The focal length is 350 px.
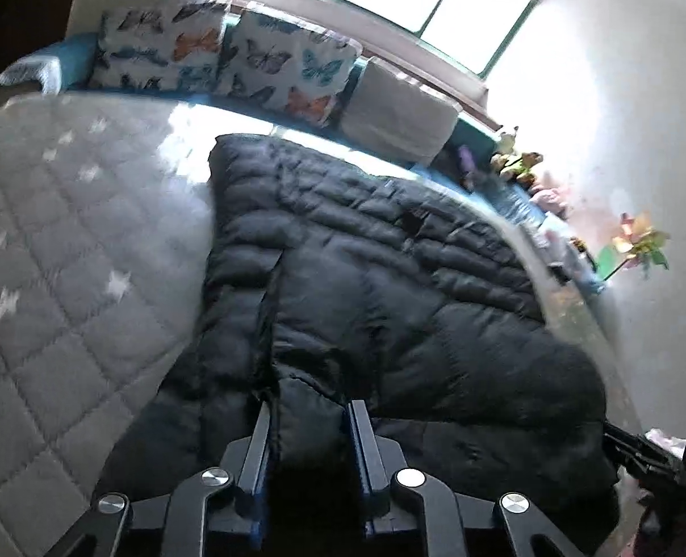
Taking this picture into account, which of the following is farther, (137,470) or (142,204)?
(142,204)

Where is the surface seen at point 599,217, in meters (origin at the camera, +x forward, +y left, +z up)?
(1.649, -1.555, 0.408)

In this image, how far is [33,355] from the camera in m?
0.159

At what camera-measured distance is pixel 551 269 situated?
71.5 centimetres

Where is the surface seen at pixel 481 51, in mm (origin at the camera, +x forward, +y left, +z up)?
(2502, -1305, 2111)

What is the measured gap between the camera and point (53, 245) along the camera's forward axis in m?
0.219

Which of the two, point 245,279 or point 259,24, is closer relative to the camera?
point 245,279

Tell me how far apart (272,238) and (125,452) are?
16.5cm

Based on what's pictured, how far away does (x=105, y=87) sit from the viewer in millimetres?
1144

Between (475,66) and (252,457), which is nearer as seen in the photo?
(252,457)

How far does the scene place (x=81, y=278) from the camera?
0.214 meters

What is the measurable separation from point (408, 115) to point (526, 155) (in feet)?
3.036

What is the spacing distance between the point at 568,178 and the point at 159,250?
2401 mm

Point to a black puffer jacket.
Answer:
(371,277)

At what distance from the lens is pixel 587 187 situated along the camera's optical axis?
1.744 meters

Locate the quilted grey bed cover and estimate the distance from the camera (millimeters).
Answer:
(30,277), 191 millimeters

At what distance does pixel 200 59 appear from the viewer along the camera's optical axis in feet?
4.439

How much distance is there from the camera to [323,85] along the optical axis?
5.162ft

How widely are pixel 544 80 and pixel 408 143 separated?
149.5cm
